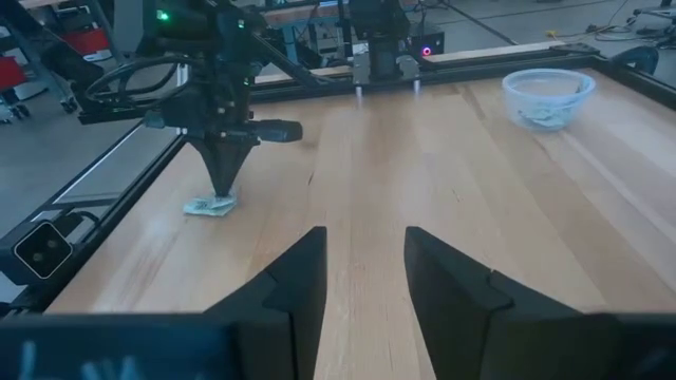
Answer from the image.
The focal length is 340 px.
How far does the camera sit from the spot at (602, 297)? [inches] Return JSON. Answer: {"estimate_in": 9.8}
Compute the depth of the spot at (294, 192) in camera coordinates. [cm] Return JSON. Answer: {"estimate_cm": 41.5}
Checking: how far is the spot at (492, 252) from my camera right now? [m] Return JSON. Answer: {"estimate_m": 0.297}
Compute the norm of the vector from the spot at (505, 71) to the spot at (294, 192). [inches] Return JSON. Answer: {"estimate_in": 19.3}
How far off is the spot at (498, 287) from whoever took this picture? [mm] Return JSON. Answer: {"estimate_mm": 67}
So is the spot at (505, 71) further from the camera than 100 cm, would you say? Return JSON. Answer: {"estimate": false}
